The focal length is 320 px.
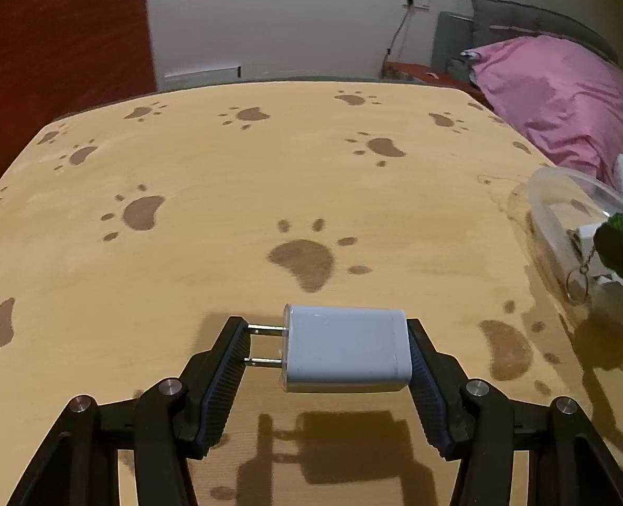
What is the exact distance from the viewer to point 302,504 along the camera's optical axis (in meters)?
0.115

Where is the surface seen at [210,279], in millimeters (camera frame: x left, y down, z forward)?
(65, 17, 200)

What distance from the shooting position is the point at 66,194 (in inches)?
10.06

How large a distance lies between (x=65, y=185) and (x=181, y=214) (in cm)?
16.6

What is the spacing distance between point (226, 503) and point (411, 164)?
313 mm

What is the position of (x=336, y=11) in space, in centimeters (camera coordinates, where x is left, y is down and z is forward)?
(-11.6, -122.5, 131.3)

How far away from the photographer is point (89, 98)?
0.612 metres

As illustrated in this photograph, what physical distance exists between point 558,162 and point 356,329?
129.3 centimetres

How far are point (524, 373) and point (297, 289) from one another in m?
0.154

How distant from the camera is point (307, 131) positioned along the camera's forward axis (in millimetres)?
339

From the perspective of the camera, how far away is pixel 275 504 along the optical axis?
114 mm

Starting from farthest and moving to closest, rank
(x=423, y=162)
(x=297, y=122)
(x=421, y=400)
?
(x=297, y=122), (x=423, y=162), (x=421, y=400)

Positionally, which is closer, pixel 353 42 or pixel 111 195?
pixel 111 195

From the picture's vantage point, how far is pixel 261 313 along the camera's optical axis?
0.186 meters

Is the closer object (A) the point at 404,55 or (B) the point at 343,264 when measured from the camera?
(B) the point at 343,264

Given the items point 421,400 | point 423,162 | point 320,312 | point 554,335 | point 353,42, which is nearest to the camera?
point 421,400

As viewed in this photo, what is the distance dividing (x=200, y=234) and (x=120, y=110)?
33.2 cm

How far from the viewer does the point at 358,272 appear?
0.210 meters

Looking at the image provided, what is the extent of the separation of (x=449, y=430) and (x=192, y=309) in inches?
6.27

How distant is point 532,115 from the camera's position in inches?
39.79

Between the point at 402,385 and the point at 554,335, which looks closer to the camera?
the point at 402,385

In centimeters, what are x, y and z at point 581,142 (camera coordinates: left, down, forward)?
(-98.6, -39.5, 82.3)

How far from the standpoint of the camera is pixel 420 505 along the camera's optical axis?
0.113m
